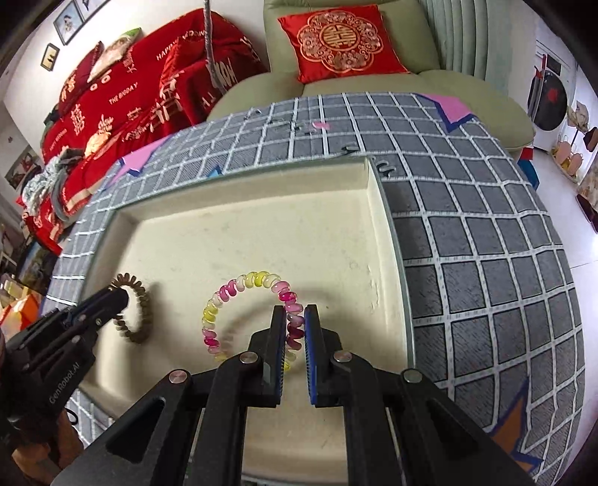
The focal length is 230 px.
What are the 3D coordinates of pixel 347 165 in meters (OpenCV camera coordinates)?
(0.043, -0.070, 0.167)

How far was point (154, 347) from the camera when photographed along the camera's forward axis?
15.2 cm

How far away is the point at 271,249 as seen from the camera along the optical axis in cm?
17.5

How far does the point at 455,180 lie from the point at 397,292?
0.153 meters

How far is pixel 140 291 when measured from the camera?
16.8 centimetres

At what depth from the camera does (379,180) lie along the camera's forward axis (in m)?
0.147

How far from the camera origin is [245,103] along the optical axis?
0.496m

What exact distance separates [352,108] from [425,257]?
242mm

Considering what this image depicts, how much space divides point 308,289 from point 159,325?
0.413 feet

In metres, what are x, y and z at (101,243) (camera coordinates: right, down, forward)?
(-0.222, -0.014, 0.198)

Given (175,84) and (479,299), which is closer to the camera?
(479,299)

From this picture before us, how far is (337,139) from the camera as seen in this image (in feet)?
0.769

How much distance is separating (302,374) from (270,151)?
0.228 metres

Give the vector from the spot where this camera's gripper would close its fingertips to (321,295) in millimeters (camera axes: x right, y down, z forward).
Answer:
(18, -10, 20)

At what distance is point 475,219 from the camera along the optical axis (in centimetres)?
15.2

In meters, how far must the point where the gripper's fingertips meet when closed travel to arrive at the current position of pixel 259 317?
0.029

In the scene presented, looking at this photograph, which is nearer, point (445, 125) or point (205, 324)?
point (205, 324)

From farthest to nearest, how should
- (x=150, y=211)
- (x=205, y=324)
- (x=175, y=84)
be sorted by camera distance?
1. (x=175, y=84)
2. (x=150, y=211)
3. (x=205, y=324)

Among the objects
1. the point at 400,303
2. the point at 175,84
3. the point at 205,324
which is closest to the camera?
the point at 400,303

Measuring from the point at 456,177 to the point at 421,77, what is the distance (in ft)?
2.305

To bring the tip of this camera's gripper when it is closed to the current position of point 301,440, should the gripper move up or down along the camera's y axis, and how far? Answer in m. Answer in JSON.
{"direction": "down", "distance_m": 0.074}

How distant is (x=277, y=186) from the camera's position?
0.190 metres

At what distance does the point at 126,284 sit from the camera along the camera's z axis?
0.523 ft

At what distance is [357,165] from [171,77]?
32.55 inches

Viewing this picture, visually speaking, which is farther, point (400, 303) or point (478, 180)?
point (478, 180)

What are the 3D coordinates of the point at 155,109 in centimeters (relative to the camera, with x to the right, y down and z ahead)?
(-51.1, -54.0, 61.1)

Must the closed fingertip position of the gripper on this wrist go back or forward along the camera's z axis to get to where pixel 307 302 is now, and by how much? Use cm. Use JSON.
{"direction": "forward", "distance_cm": 1.9}
